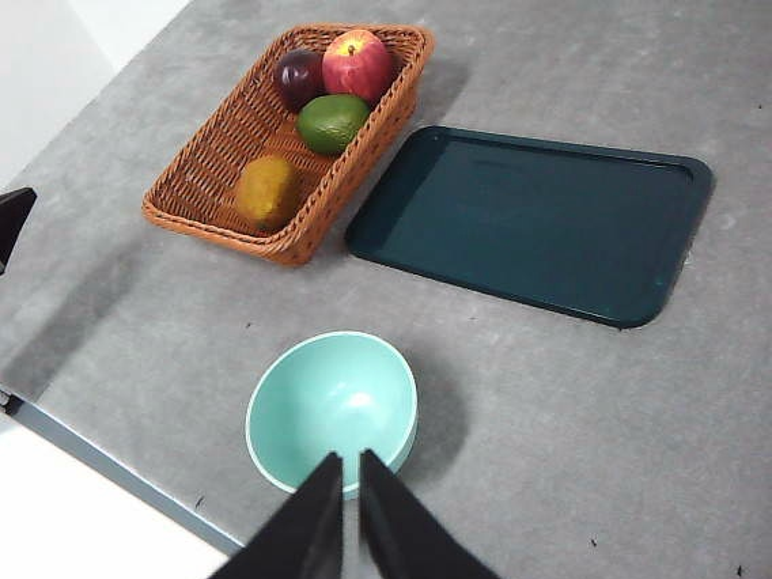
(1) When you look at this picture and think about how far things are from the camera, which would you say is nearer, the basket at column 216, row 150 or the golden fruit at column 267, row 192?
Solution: It's the golden fruit.
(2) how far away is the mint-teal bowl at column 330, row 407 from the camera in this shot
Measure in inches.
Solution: 18.1in or so.
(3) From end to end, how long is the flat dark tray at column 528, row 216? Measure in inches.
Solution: Around 10.6in, longest side.
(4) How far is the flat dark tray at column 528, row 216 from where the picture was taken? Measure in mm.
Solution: About 503mm.
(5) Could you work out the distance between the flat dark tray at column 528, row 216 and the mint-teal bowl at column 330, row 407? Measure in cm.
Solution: Looks like 22.4cm.
